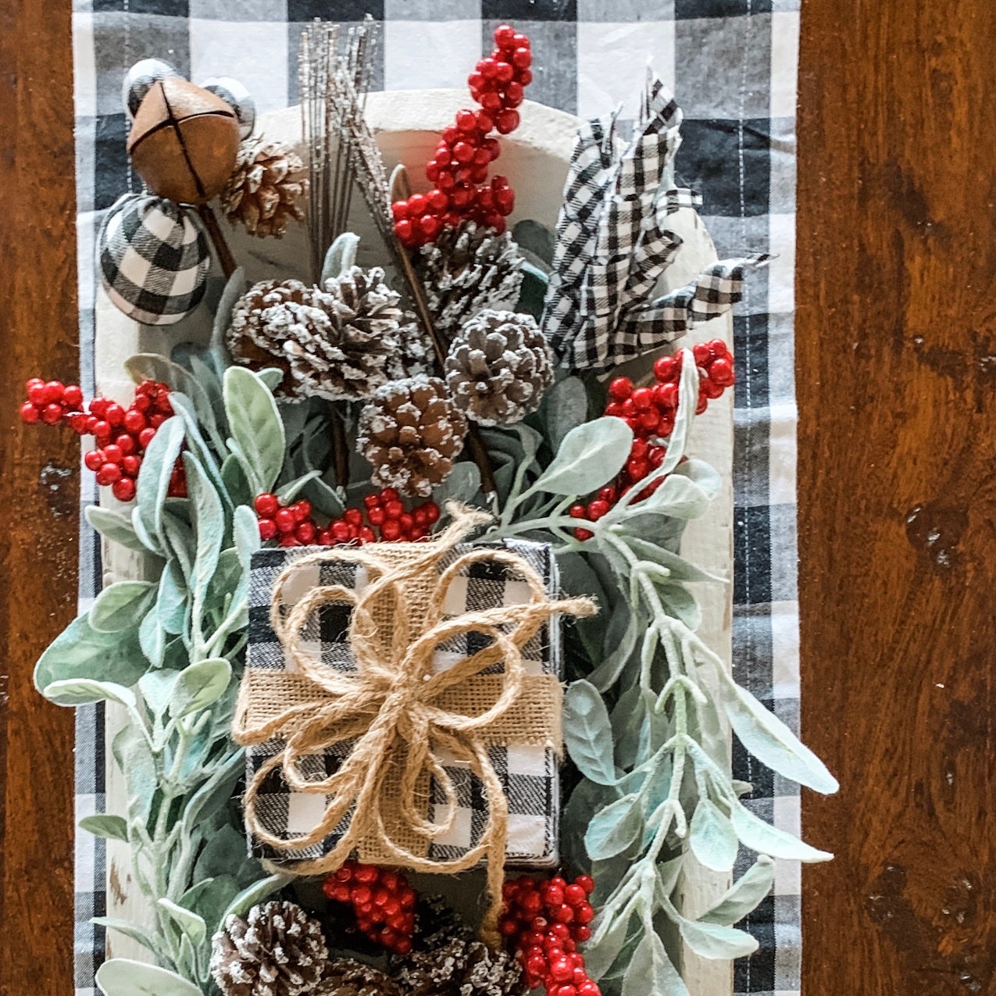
Teleop here, how wide is the jute twine loop so I can set the jaws?
12.7 centimeters
how far is it the plaid wrapped gift at (x=336, y=650) to the christmas centerpiece arrangement at (x=406, y=715)
5.2 centimeters
The white dough bowl at (x=710, y=983) vs the jute twine loop, which is nearer the lens?
the jute twine loop
How long would a straight line from the jute twine loop at (x=403, y=706) to the sage green foliage sprig at (x=646, y=728) be?
12.2 centimeters
